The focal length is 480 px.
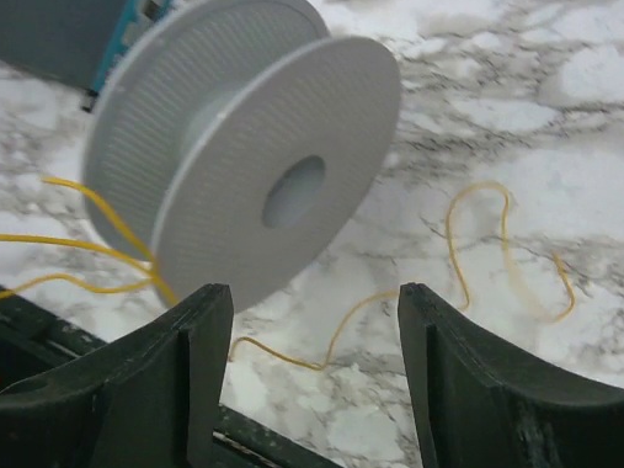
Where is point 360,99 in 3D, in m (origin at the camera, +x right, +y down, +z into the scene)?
(0.028, -0.078, 0.278)

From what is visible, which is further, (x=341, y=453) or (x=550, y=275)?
(x=341, y=453)

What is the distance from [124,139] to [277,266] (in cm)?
13.1

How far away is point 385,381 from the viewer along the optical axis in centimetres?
35.9

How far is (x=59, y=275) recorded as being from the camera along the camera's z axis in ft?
1.617

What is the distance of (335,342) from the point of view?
1.241ft

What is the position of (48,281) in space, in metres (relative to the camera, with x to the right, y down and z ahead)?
(-0.266, 0.048, 0.498)

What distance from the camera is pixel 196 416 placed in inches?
4.36

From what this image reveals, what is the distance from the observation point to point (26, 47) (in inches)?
19.67

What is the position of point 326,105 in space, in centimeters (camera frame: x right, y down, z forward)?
(0.8, -6.8, 25.6)

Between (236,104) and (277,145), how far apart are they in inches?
1.75

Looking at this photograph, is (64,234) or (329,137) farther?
(64,234)

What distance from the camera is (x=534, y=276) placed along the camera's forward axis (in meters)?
0.332

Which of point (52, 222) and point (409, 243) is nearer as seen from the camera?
point (409, 243)

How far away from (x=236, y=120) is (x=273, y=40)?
105 millimetres

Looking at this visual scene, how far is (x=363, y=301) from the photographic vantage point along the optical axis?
0.375 meters

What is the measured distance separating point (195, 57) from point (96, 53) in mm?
261

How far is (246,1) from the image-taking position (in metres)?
0.258

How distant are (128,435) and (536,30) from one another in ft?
1.282

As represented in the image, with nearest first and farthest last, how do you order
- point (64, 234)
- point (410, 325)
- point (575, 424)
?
point (575, 424) → point (410, 325) → point (64, 234)

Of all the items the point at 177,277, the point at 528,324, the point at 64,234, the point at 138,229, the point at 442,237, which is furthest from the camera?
the point at 64,234

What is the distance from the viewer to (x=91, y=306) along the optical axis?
47.2 centimetres

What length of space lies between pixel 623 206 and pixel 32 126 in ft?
1.885
